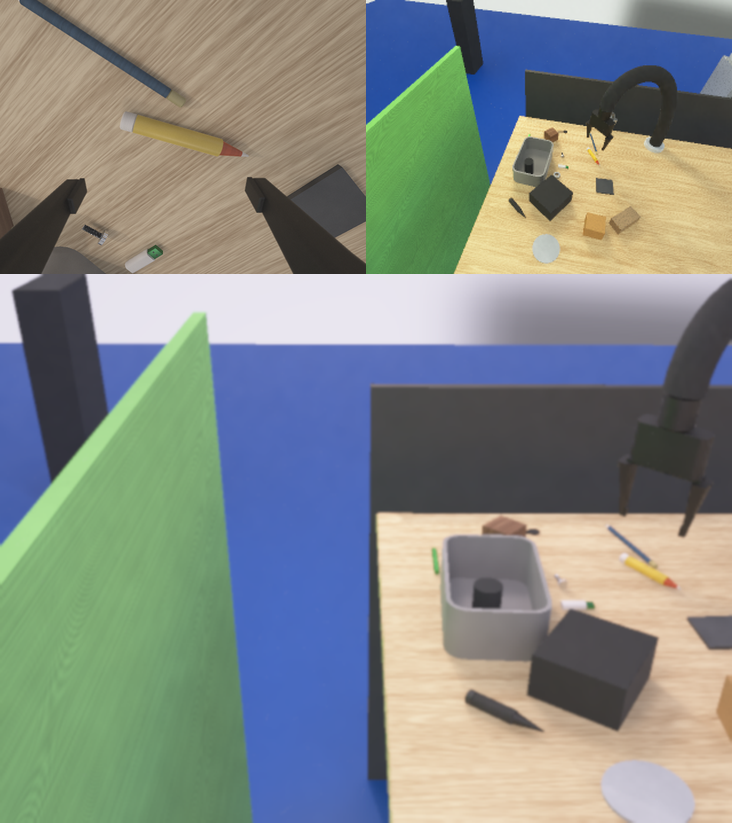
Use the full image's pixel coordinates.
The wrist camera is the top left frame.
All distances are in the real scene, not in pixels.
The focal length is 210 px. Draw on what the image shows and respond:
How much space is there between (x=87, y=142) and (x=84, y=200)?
0.214 ft

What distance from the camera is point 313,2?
0.488ft

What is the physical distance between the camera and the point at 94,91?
6.42 inches

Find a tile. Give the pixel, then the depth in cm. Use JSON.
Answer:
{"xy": [334, 202], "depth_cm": 20.6}

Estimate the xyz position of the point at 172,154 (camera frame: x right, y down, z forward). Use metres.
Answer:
(-0.010, 0.015, 0.187)

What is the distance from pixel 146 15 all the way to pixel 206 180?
0.144m

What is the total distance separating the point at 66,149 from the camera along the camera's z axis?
0.593 feet

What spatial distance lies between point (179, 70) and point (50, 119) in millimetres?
116

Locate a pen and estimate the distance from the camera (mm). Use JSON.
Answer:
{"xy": [103, 51], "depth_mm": 145}

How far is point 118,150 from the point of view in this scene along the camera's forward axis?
7.22 inches

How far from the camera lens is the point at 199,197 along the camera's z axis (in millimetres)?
206

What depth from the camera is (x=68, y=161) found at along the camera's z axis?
185 millimetres

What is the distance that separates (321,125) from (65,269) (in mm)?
275

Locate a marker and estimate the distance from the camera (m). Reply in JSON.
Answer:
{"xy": [177, 135], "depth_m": 0.165}

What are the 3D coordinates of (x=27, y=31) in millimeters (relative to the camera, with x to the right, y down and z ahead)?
(-114, -77, 144)

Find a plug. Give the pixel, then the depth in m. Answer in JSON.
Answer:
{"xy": [143, 258], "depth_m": 0.223}

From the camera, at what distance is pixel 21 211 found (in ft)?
0.673

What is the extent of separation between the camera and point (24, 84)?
0.518 ft

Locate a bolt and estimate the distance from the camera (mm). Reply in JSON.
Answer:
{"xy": [96, 233], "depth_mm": 208}
